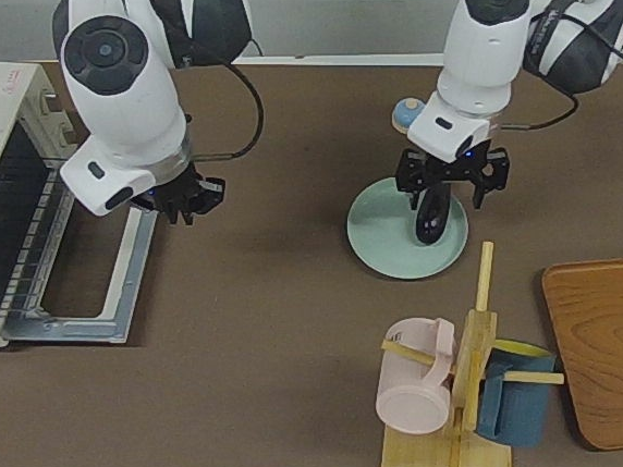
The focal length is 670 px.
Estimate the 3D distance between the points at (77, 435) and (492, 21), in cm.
71.4
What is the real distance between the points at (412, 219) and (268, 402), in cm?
34.2
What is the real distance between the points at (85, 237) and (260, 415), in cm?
39.4
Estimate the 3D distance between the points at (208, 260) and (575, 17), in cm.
61.5
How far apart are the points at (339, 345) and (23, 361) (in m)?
0.425
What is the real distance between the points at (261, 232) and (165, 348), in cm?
21.9
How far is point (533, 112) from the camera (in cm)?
118.4
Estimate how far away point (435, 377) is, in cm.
67.8
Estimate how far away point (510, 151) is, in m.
1.132
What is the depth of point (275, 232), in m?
1.029
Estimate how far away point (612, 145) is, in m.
1.136
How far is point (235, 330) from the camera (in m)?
0.935
